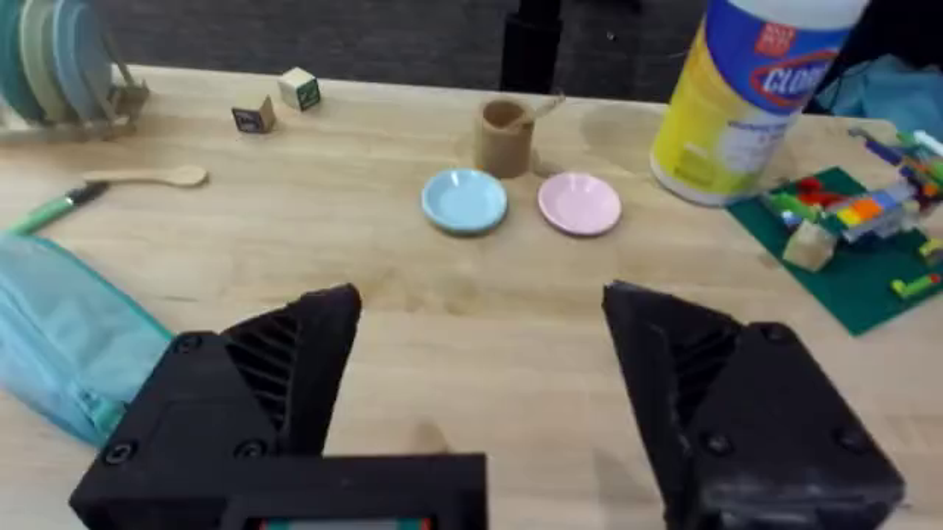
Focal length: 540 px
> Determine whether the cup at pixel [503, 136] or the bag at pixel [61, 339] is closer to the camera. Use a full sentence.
Comparing the cup at pixel [503, 136] and the bag at pixel [61, 339], the smaller distance from the camera belongs to the bag.
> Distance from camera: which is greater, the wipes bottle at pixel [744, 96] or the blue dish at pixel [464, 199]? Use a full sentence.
When the wipes bottle at pixel [744, 96] and the blue dish at pixel [464, 199] are compared by camera distance, the farther is the blue dish.
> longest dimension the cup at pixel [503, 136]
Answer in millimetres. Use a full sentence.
The maximum extent of the cup at pixel [503, 136] is roughly 76 millimetres.
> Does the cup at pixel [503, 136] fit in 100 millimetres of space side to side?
Yes
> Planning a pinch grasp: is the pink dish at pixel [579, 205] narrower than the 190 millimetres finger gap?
Yes
